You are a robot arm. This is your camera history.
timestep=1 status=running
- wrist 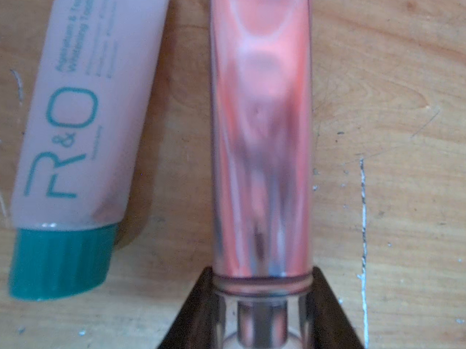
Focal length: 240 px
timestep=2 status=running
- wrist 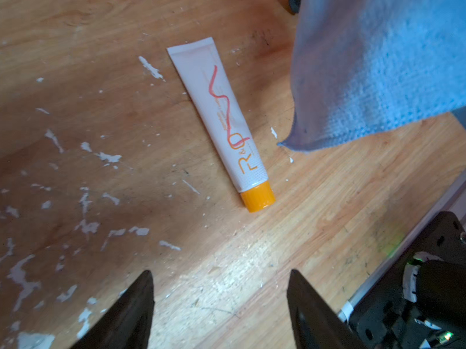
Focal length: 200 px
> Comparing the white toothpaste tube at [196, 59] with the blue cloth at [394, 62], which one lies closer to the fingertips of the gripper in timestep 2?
blue cloth
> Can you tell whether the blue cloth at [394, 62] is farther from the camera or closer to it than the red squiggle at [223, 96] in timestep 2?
closer
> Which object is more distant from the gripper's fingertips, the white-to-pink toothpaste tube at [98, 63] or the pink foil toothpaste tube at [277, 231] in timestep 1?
white-to-pink toothpaste tube
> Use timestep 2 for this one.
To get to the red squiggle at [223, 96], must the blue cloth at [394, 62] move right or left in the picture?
left
